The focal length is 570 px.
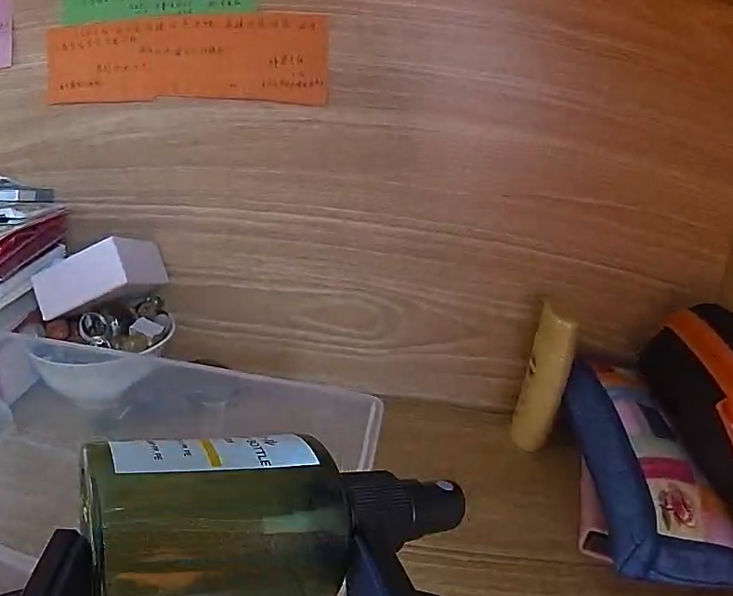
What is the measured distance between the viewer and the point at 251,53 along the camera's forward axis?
14.16 inches

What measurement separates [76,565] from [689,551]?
0.941 ft

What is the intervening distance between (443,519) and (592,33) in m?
0.347

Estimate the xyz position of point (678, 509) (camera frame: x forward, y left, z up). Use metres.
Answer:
(0.260, -0.174, -0.098)

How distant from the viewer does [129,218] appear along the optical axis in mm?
401

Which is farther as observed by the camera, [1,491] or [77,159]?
[77,159]

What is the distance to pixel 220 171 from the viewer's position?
0.389m

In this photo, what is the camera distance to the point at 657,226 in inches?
15.14

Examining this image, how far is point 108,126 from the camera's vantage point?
0.378m

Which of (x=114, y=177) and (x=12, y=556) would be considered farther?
(x=114, y=177)

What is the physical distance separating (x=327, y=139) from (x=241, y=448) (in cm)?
30.3

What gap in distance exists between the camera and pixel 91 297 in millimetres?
341

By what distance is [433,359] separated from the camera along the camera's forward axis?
430mm

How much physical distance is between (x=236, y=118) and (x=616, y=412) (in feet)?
1.014

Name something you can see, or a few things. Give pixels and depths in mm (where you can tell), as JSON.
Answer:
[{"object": "clear plastic bin", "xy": [131, 428]}, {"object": "dark green spray bottle", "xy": [216, 532], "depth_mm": 94}]

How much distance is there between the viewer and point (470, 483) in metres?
0.352

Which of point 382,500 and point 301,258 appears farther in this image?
point 301,258

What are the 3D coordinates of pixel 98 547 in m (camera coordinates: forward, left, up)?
(0.085, 0.045, -0.043)
